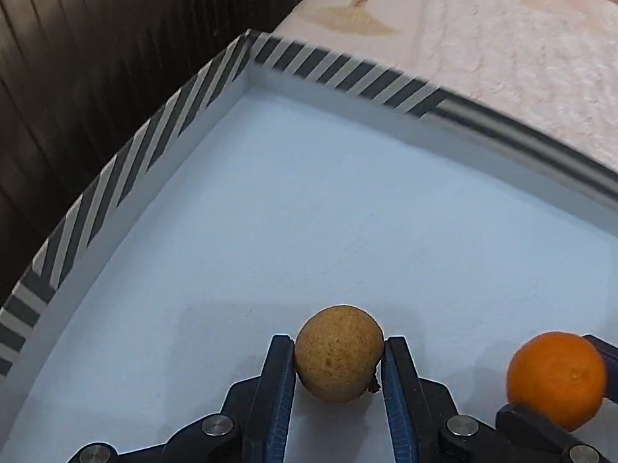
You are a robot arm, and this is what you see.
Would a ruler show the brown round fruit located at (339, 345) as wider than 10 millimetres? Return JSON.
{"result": true}
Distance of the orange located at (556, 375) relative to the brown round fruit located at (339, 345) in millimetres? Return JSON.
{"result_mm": 60}
